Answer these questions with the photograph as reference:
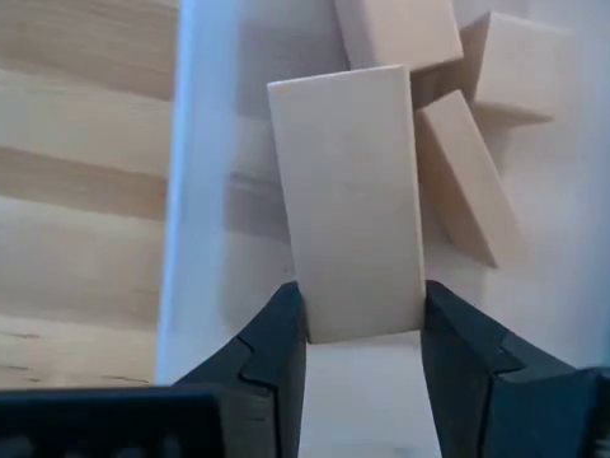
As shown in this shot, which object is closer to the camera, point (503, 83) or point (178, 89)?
point (503, 83)

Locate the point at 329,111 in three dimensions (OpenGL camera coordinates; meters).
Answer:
(0.006, 0.026, -0.092)

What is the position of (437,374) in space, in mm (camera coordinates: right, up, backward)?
(28, -30, -85)

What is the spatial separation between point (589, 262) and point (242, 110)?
6.39 inches

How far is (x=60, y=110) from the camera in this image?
150 mm

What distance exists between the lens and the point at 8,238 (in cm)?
15.5

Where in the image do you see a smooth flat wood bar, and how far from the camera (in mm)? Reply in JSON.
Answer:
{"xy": [350, 205], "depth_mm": 96}

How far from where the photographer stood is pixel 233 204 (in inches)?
6.27

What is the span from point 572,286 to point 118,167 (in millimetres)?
196

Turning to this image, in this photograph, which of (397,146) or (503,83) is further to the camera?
(503,83)

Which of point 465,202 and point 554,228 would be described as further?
point 554,228

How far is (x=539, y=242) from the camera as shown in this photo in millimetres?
175

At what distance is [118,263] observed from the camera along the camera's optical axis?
0.160 meters

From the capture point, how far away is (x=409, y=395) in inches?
7.12

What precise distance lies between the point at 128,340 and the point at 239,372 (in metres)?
0.120

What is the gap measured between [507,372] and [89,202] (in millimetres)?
149

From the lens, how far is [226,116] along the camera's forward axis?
0.155 m

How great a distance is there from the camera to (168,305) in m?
0.164
